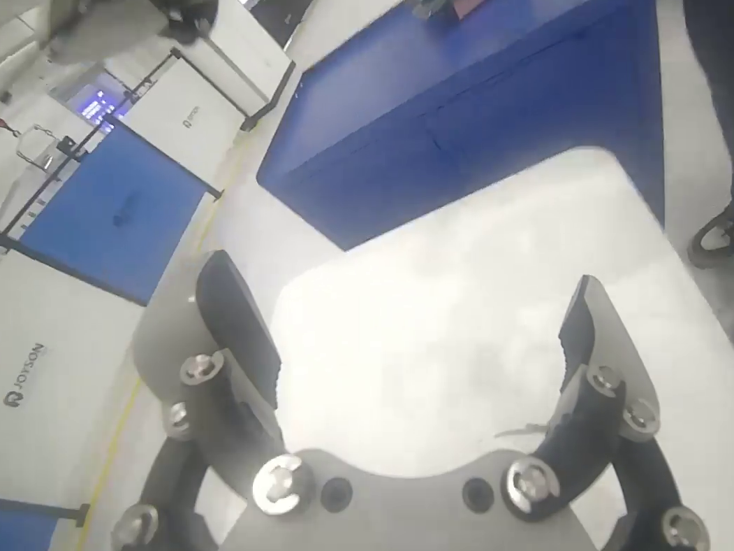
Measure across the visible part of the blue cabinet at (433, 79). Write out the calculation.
Physical size ≈ 70.2 cm
Edge pixels: (294, 91), (658, 60)
Size in the image = √((658 − 294)² + (91 − 60)²) = 365 px
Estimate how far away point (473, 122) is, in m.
0.45
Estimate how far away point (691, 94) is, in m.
1.01
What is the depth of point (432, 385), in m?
0.38
